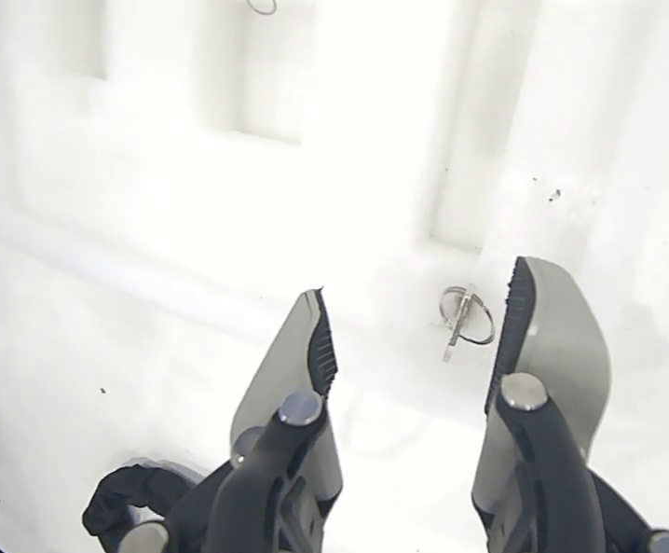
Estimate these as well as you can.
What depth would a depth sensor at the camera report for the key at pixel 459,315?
14.2 centimeters
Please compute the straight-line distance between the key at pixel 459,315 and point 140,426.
25.8 centimeters
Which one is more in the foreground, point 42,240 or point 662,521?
point 662,521
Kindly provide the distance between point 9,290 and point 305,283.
27.8 centimeters
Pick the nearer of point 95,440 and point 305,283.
point 305,283
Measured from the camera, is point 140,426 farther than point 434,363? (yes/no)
yes
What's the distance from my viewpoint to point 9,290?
34.9 centimeters
